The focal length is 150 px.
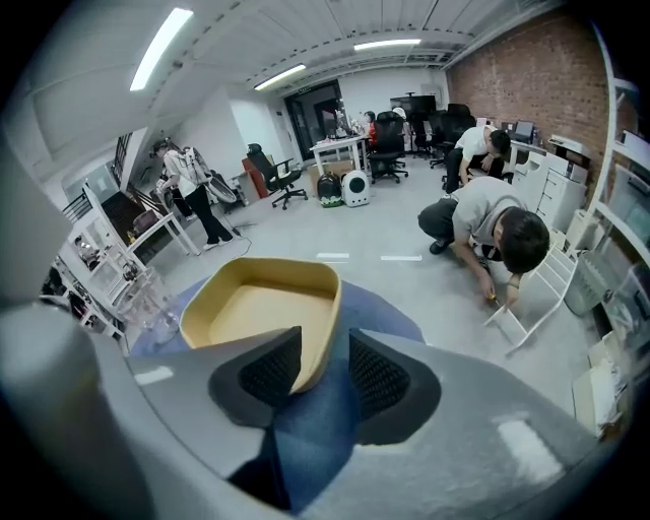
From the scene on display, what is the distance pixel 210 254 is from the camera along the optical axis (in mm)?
1873

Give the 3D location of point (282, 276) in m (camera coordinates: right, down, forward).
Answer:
(-0.044, 0.022, 0.158)

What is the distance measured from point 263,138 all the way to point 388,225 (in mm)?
3763

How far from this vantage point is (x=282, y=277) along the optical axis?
0.16 m

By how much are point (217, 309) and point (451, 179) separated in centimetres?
204.8

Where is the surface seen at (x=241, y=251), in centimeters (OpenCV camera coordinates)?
(-99.6, -4.8, 170.3)

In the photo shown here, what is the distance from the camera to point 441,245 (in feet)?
3.06

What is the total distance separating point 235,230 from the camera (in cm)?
221.5

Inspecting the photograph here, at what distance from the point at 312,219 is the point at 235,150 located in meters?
2.83

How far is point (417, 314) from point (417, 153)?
15.020 feet

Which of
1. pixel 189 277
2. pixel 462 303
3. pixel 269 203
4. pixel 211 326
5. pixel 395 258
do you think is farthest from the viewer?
pixel 269 203

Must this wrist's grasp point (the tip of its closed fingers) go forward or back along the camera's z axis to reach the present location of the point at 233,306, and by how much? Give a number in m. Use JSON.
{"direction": "forward", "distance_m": 0.047}

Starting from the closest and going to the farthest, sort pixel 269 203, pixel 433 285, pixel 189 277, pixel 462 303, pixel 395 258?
pixel 462 303, pixel 433 285, pixel 395 258, pixel 189 277, pixel 269 203

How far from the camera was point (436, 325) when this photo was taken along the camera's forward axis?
2.063ft

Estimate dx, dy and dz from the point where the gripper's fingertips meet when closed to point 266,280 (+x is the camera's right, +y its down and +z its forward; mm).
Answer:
(-59, -24, 60)

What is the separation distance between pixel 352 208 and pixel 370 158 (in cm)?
114.0

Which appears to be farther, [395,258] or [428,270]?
[395,258]

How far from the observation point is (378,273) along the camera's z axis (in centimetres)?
97.7

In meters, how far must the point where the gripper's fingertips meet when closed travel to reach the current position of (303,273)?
0.06

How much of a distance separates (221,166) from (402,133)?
389.7 cm

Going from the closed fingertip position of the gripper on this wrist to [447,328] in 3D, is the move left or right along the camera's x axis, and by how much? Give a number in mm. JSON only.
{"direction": "right", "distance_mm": 610}

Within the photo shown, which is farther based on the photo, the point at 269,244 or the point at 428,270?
the point at 269,244

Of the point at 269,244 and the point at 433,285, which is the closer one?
the point at 433,285

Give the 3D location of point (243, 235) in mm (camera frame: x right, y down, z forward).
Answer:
(-1168, -291, 2045)

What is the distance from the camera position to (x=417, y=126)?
282.2cm

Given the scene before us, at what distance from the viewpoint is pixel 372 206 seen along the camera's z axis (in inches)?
66.27

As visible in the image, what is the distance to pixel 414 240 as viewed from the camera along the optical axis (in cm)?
111.6
